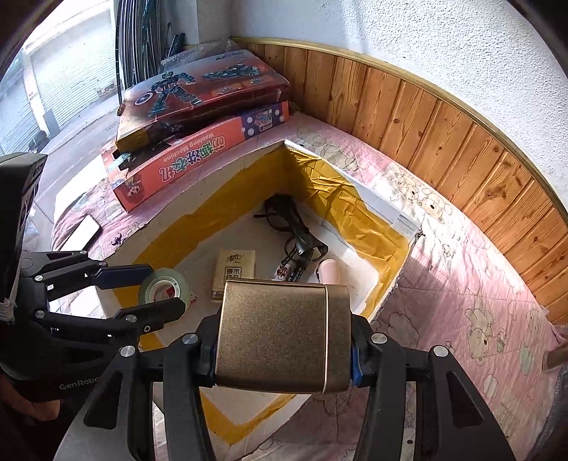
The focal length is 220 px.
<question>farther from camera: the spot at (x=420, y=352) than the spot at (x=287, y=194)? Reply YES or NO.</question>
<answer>NO</answer>
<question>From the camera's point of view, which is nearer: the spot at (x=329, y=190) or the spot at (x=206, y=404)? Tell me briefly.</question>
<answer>the spot at (x=206, y=404)</answer>
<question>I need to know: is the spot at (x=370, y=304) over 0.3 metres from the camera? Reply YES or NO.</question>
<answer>NO</answer>
